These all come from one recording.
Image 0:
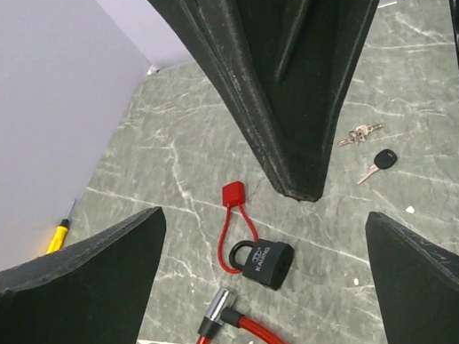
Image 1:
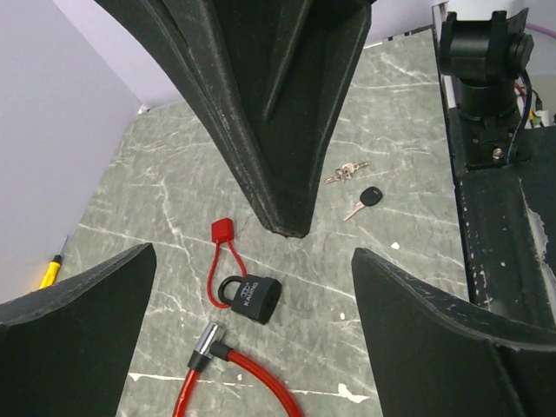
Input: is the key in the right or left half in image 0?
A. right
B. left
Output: A
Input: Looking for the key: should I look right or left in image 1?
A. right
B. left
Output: A
